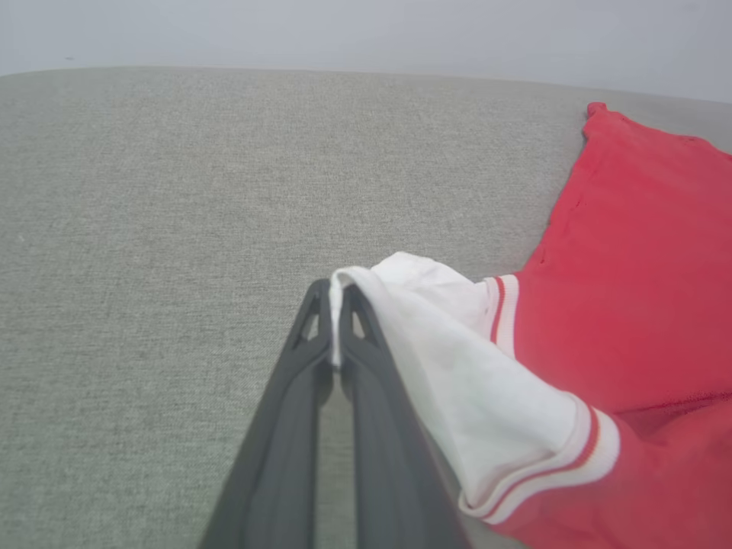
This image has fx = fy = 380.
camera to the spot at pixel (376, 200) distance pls Depth: 24.1 cm.
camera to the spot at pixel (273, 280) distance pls Depth: 19.6 cm.
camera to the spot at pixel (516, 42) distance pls Depth: 56.0 cm.
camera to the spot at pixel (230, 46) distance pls Depth: 52.2 cm.
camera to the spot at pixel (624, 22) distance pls Depth: 55.1 cm.
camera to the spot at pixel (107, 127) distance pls Depth: 27.1 cm.
